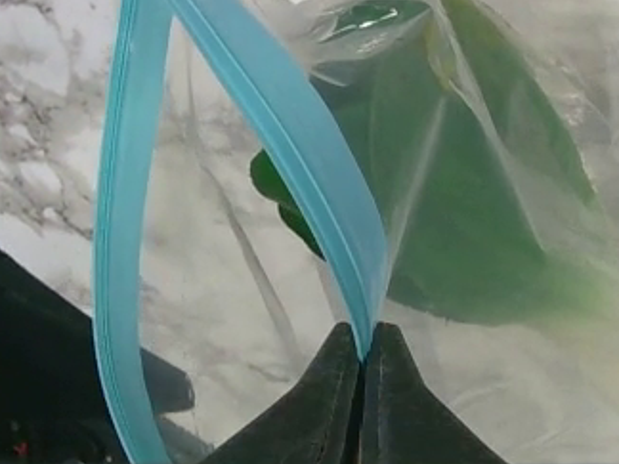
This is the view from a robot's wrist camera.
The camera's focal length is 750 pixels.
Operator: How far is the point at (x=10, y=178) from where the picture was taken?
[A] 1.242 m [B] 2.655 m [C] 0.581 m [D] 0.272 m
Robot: C
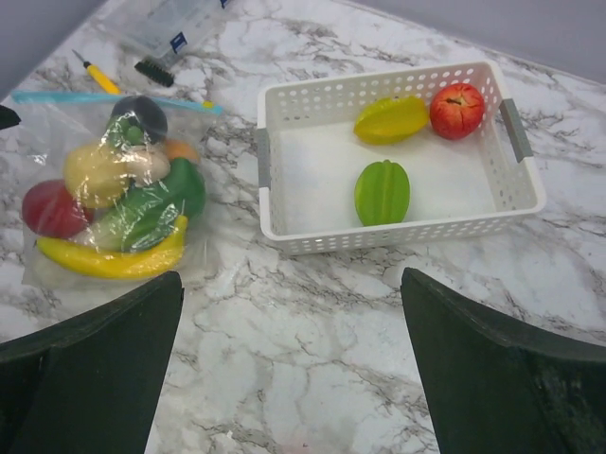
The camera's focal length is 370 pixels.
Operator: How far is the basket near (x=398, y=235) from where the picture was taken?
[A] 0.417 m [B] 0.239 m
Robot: A
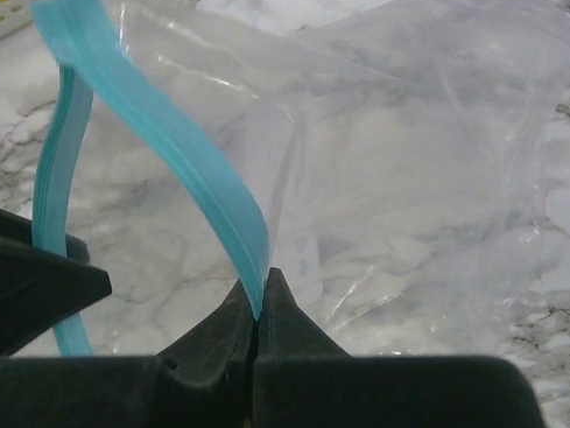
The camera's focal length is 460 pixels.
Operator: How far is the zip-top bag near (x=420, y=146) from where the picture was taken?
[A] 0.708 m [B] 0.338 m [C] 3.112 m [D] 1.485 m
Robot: B
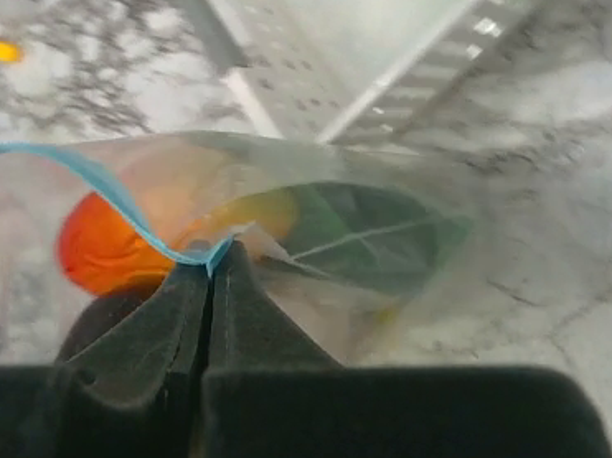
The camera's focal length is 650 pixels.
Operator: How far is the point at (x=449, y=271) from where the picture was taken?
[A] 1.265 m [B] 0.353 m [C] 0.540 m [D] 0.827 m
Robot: B
